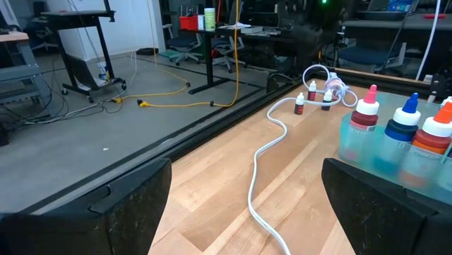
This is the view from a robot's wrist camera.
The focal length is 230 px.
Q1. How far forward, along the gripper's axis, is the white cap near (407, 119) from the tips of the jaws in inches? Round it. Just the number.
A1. 8

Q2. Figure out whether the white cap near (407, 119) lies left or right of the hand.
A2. right

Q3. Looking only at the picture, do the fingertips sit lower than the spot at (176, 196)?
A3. no

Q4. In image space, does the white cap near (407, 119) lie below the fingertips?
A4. no

